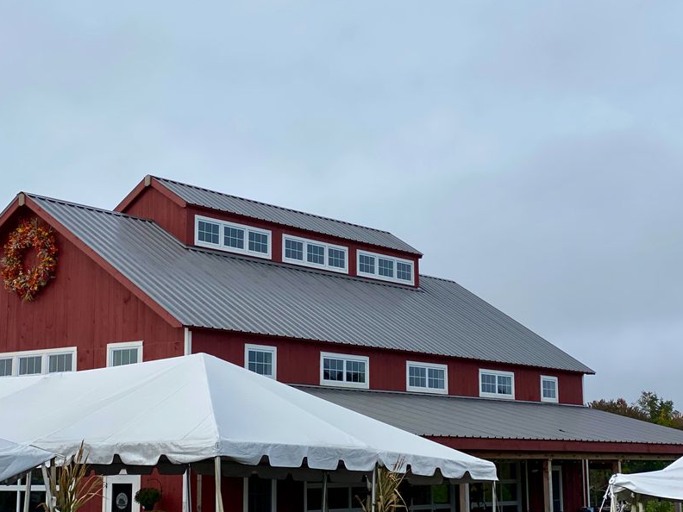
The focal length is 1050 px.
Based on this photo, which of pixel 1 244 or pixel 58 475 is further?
pixel 1 244

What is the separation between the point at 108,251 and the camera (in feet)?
70.8

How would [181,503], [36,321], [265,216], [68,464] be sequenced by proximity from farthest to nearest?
[265,216]
[36,321]
[181,503]
[68,464]

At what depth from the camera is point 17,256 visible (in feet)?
74.5

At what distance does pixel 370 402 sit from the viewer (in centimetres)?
2250

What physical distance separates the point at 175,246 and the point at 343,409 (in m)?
11.3

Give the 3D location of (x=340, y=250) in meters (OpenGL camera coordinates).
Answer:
(-0.04, 0.15, -28.96)

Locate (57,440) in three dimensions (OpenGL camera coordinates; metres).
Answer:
(-3.28, -2.14, -12.07)

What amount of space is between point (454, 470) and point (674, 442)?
50.6ft

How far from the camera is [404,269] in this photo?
31287mm

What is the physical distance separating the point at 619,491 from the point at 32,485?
41.0ft

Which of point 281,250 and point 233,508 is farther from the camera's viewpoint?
point 281,250

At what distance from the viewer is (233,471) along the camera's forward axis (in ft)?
46.2

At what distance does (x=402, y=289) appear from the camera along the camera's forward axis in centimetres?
3084

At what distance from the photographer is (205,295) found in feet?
71.6

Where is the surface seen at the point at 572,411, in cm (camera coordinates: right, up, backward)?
(656, -443, -3010)

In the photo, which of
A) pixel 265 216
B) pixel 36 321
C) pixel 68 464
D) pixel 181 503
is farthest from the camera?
pixel 265 216

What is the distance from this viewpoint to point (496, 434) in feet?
71.8

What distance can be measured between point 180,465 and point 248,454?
2.34 m

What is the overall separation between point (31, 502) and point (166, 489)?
11.0 feet

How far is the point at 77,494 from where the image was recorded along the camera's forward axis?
1167 cm

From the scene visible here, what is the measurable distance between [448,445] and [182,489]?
17.1 feet

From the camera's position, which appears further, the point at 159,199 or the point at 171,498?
the point at 159,199
